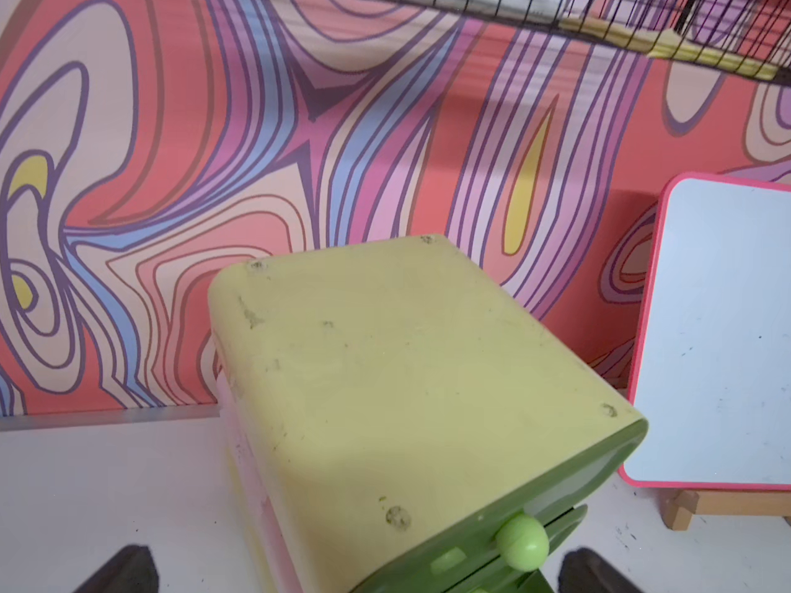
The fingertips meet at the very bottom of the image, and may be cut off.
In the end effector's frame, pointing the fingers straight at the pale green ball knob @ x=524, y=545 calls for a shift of 2.8 in right and 3.0 in down.
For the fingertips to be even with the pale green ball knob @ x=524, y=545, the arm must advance 2.6 in.
